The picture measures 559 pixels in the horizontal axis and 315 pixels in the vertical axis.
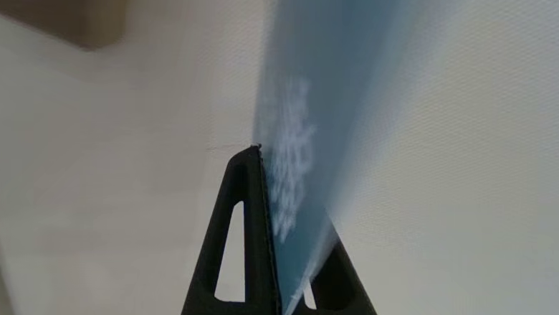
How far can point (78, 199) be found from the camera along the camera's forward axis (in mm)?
261

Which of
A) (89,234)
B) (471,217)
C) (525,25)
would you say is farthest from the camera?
(89,234)

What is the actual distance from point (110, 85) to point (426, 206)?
140mm

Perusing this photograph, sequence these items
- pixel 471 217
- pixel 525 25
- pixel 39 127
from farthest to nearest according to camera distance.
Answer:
1. pixel 39 127
2. pixel 471 217
3. pixel 525 25

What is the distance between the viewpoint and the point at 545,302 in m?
0.190

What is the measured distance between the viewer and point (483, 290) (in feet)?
0.644

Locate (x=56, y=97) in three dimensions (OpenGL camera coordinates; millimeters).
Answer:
(-108, 29, -213)

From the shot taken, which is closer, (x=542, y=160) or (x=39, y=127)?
(x=542, y=160)

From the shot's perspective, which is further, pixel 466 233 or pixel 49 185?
pixel 49 185

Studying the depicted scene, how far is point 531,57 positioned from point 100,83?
0.161 m

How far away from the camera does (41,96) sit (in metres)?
0.216

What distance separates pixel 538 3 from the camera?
13.3cm

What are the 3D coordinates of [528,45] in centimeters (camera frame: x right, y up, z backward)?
(6.8, 3.0, -13.8)

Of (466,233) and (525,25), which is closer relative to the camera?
(525,25)

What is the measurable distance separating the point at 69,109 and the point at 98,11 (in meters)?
0.072

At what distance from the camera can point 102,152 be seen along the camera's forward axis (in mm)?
226

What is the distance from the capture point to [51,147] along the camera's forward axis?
9.36 inches

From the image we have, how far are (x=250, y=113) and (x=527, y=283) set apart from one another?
12.5 centimetres

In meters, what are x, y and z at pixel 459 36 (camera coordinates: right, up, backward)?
(0.051, 0.034, -0.142)

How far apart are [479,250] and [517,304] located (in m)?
0.032

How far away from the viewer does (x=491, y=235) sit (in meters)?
0.179

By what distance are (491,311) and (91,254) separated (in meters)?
0.238

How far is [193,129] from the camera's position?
196 millimetres
